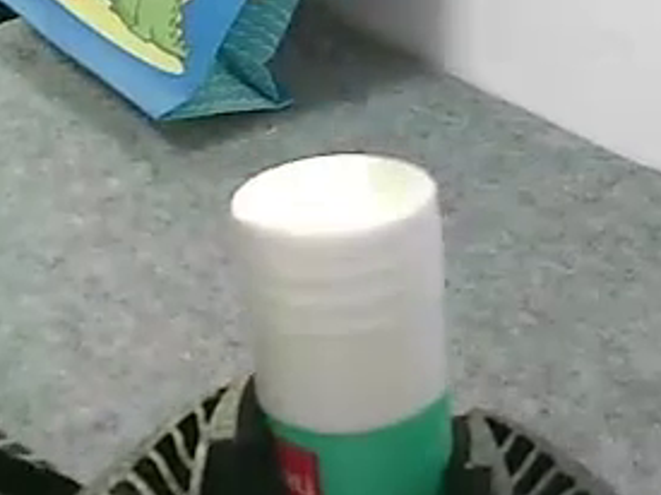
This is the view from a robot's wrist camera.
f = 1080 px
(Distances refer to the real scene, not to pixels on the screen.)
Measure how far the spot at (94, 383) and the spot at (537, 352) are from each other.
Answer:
about 168 mm
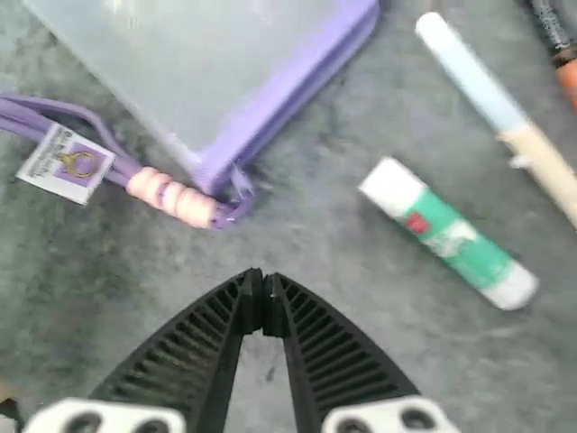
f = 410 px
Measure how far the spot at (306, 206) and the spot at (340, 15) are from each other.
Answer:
about 86 mm
